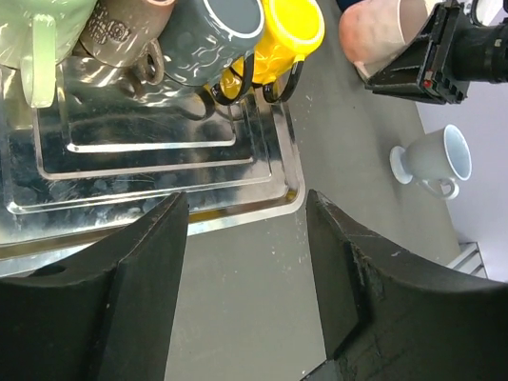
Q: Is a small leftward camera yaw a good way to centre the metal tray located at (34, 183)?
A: yes
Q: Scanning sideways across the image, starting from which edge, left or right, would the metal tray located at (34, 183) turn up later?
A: right
